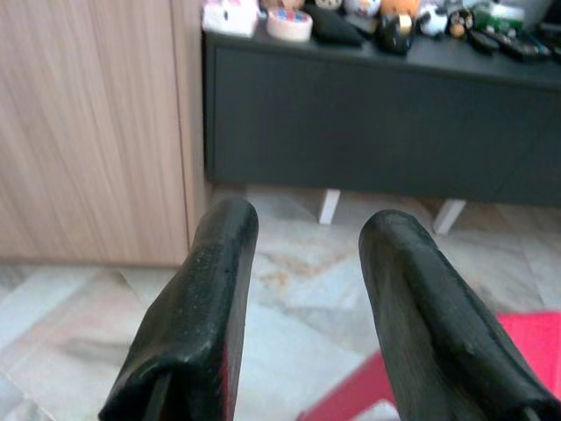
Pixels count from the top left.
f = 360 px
| pixel x=472, y=160 camera depth | 0.884 meters. |
| depth at pixel x=419, y=200 | 1.307 meters. |
| pixel x=216, y=264 depth estimate | 0.068 meters. |
| depth of pixel x=538, y=67 | 0.838 meters. |
